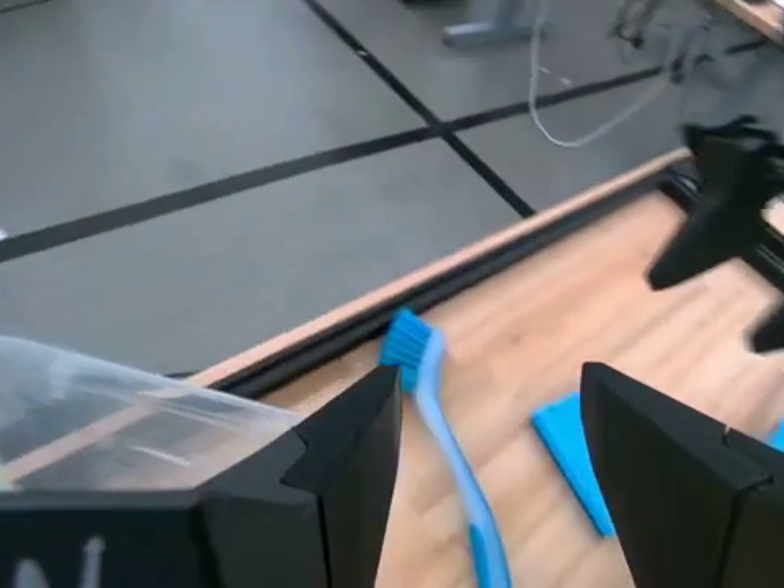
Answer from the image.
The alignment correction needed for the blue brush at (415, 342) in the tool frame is 35 millimetres left and 116 millimetres down.
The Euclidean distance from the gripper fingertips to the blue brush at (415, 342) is 303 millimetres.
